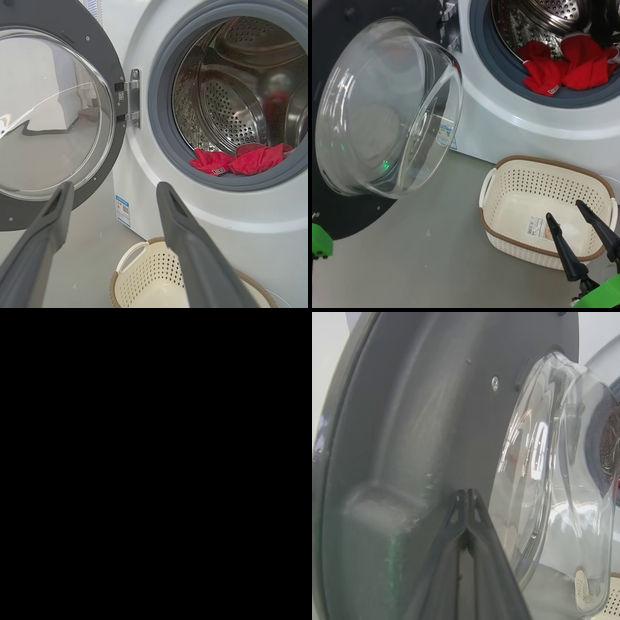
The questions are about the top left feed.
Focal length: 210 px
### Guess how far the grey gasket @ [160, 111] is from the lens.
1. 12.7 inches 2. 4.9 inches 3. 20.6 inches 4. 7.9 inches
3

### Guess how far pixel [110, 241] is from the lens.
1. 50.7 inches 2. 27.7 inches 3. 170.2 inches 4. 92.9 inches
2

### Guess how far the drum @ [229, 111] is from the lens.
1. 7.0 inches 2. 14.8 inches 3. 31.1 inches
3

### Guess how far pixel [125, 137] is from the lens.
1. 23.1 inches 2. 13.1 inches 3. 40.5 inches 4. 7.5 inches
1

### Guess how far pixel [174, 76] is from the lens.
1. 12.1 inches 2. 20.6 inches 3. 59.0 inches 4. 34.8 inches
2

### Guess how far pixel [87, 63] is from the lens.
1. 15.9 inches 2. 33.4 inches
1

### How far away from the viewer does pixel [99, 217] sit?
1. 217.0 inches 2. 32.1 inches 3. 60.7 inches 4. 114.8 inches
2

